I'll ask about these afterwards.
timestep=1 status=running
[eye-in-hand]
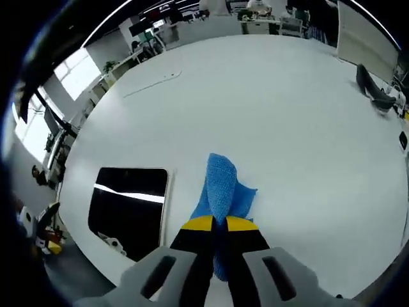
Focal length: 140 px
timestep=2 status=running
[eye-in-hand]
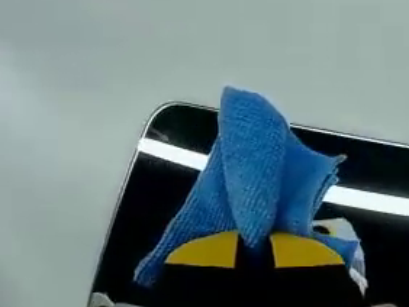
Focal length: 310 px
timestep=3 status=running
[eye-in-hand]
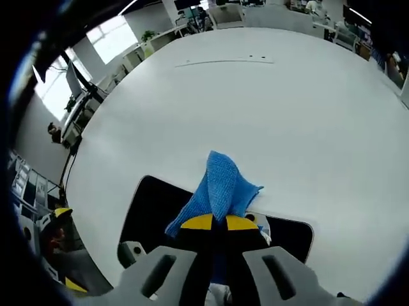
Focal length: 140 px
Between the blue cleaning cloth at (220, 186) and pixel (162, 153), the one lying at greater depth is pixel (162, 153).
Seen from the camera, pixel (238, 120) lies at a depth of 0.192 m.
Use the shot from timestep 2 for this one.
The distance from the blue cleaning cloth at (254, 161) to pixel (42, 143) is 0.174 m.
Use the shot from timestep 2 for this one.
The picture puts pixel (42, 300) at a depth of 0.175 m.
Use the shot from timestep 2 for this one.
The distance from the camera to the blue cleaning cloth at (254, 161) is 0.115 m.
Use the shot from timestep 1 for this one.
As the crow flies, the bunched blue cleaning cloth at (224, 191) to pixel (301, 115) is 0.206 m.
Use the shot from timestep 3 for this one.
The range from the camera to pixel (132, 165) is 0.206 m.
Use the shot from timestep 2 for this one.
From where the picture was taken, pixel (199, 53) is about 0.185 m away.
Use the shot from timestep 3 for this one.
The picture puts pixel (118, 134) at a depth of 0.271 m.
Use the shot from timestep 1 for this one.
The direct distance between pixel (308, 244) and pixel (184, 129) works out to 0.267 m.
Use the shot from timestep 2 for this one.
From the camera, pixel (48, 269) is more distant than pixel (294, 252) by 0.083 m.
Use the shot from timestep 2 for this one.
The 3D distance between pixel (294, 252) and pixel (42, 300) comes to 0.178 m.
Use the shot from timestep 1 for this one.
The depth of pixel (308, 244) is 0.106 m.
